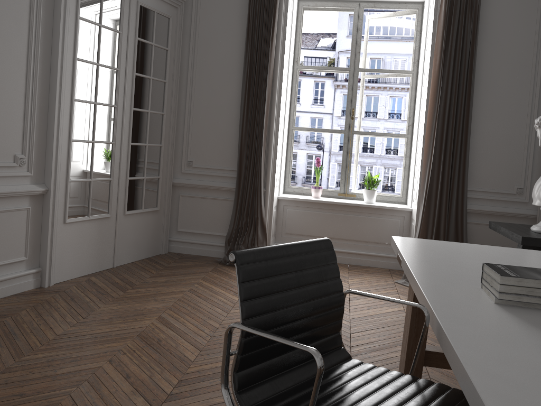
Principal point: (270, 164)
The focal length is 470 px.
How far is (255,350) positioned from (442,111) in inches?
149

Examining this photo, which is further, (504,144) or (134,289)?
(504,144)

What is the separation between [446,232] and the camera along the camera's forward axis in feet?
14.9

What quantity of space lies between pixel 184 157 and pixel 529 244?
3.40 metres

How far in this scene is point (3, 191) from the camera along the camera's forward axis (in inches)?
131

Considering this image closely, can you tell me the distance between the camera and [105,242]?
427 centimetres

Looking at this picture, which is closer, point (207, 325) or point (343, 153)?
point (207, 325)

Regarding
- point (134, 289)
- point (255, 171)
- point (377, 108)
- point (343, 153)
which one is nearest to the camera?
point (134, 289)

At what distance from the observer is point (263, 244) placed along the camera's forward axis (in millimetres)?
4871

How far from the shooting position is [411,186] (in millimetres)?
5147

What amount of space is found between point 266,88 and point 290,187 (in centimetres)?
134

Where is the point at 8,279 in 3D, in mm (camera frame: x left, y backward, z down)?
(1927, -3430, 839)

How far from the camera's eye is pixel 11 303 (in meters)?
3.31

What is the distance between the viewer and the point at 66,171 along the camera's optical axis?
381 cm

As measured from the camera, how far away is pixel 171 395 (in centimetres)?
227

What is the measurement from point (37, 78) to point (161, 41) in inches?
59.3

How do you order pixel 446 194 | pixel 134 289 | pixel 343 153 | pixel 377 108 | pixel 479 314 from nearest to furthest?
pixel 479 314 → pixel 134 289 → pixel 446 194 → pixel 343 153 → pixel 377 108

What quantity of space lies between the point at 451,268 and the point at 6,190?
3.00 meters

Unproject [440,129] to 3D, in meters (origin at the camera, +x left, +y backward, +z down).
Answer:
(-1.66, -4.58, -0.35)

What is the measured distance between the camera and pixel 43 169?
3.67 metres

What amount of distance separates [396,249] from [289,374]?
4.32ft

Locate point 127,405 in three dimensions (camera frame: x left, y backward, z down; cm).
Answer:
(66, -216, 111)
